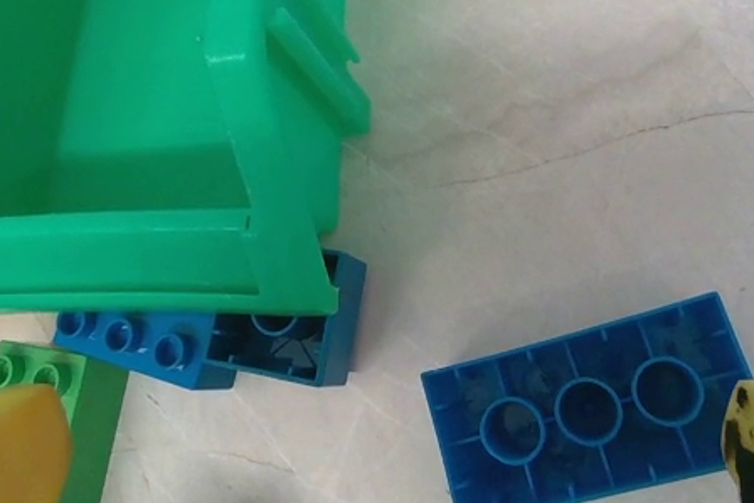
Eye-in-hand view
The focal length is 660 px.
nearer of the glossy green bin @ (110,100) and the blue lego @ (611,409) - The blue lego.
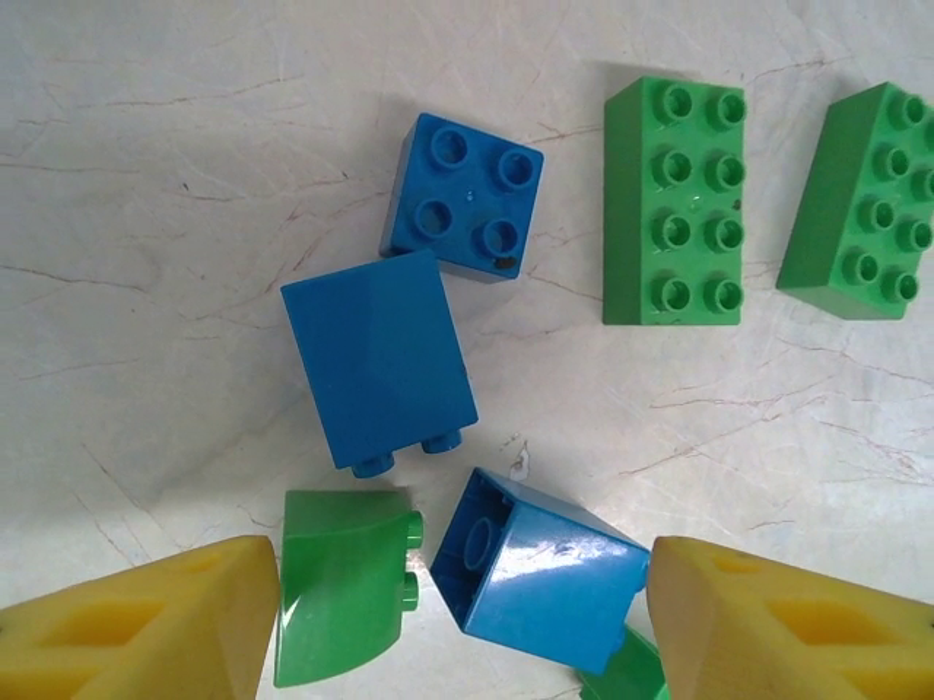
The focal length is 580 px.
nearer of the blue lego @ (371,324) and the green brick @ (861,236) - The blue lego.
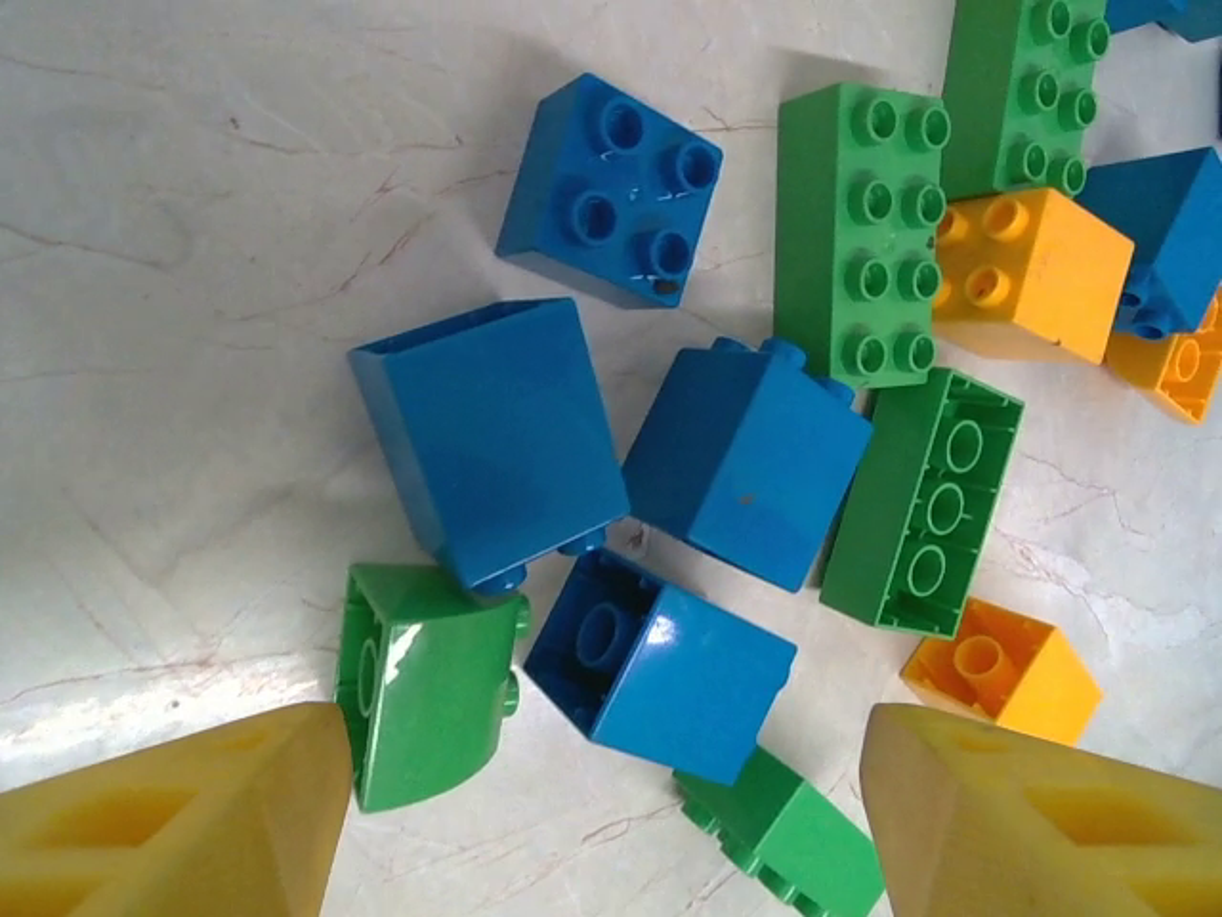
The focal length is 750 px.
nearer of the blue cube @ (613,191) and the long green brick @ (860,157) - The blue cube.
